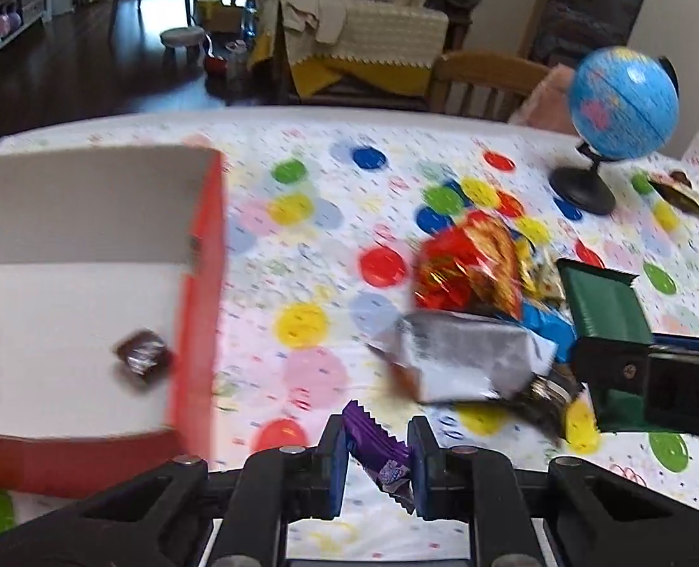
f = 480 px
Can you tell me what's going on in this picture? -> A robot gripper is working at a table with a colorful cloth, where there is an open box, a pile of shiny wrapped items and a small globe.
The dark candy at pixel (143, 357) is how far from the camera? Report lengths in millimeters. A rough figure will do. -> It's about 289 mm away.
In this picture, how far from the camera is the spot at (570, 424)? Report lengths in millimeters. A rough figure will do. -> Roughly 317 mm from the viewpoint.
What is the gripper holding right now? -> It is holding a small item in a purple wrapper with a zigzag edge.
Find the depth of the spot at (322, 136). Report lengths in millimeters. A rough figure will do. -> 553 mm from the camera.
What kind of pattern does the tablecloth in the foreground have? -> It is white with colorful balloon-like spots and small confetti-like marks.
